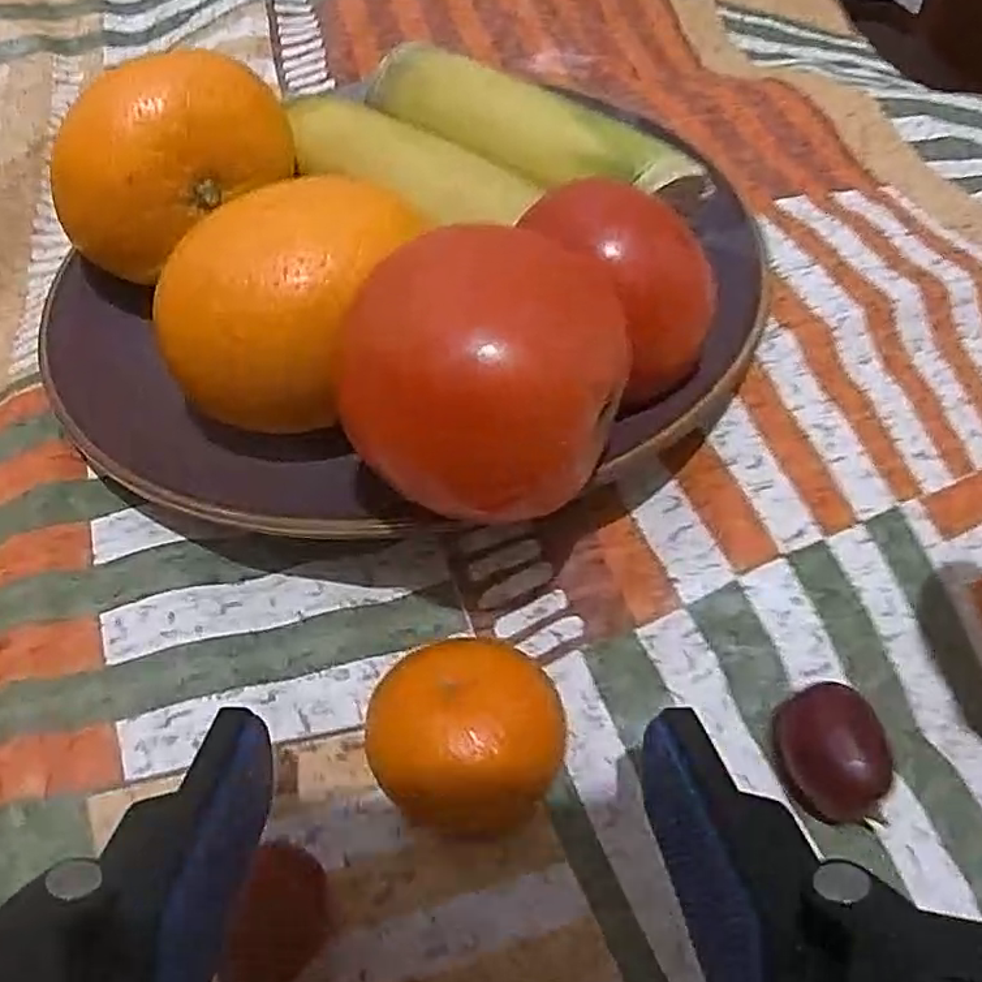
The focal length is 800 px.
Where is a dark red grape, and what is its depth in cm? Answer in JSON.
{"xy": [836, 752], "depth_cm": 12.7}
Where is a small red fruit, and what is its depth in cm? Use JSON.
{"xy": [276, 914], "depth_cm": 11.8}
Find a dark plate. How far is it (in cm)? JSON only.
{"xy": [146, 413], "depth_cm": 17.6}
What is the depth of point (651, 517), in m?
0.171
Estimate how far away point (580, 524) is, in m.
0.171
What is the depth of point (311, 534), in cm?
14.9
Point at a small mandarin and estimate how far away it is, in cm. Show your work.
Position in the image: (465, 732)
Opposite edges: (365, 736), (567, 736)
Size in the image = 567 - 365 = 202 px
Real size ~ 3.4 cm
Depth = focal length * real size / size in the image = 800 * 3.4 / 202 = 13.5 cm
